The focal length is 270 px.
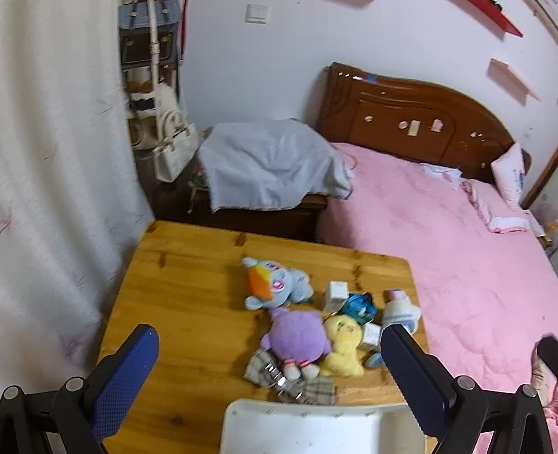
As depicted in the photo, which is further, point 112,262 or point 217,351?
point 112,262

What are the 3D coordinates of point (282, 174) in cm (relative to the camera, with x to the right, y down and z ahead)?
(1.2, -18.4, 92.0)

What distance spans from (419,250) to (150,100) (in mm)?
1001

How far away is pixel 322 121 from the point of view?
112.2 centimetres

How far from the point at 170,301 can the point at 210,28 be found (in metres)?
1.007

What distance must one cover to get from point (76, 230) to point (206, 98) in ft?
2.772

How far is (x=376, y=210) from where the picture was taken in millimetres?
904

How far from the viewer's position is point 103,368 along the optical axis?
0.067 meters

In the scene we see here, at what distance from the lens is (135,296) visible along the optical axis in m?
0.435

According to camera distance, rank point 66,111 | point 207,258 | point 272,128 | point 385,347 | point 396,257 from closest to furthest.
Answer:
point 385,347 < point 66,111 < point 207,258 < point 396,257 < point 272,128

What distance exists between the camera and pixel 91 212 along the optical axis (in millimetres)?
466

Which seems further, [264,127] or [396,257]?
[264,127]

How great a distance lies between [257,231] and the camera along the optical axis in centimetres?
105.7

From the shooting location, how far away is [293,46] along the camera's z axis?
3.019 ft

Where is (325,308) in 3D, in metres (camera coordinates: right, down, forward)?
(0.089, 0.151, 0.478)

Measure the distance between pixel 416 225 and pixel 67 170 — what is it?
41.29 inches

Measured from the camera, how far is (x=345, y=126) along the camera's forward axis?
43.68 inches

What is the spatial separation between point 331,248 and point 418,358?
0.529 meters

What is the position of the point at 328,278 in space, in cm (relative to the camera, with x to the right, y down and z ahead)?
(10.5, 10.7, 54.3)

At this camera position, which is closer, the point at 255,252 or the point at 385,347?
the point at 385,347

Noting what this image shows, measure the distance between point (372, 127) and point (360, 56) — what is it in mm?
336

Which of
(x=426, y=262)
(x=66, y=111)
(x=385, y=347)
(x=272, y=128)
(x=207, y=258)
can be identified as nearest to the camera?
(x=385, y=347)

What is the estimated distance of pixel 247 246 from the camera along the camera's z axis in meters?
0.564
